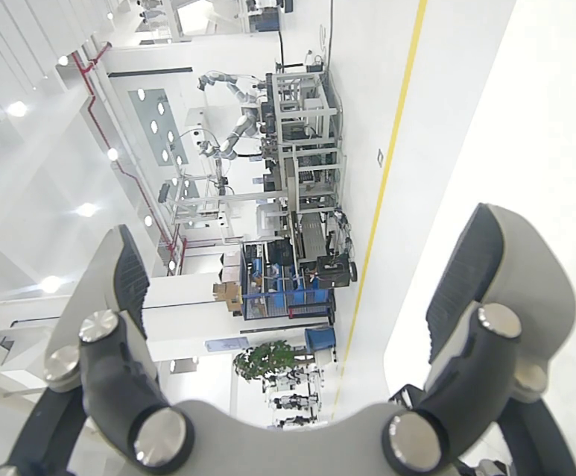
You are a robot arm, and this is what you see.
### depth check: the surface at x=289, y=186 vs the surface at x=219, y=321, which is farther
the surface at x=219, y=321

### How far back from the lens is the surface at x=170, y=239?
7.26 m

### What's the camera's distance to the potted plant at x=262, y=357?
6.12 m

